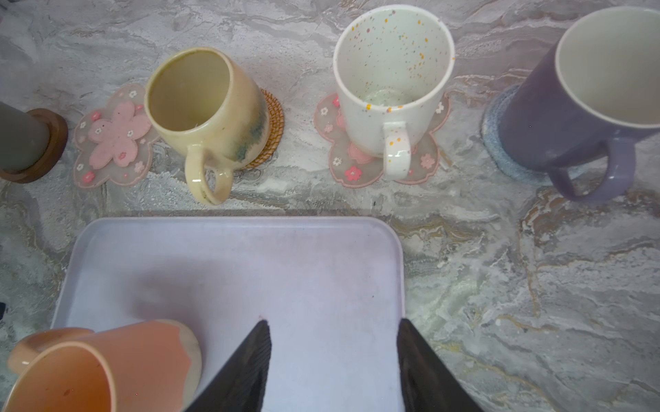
### Which one are the fingertips closer to: the lavender mug @ <583, 109> or the speckled white mug @ <393, 62>?
closer: the lavender mug

### what move, relative to the hand itself, reaches the rattan coaster @ <276, 112>
I need it in centimetres.
To get to the rattan coaster @ <276, 112>: 7.1 cm to the left, 5.2 cm up and 24.4 cm forward.

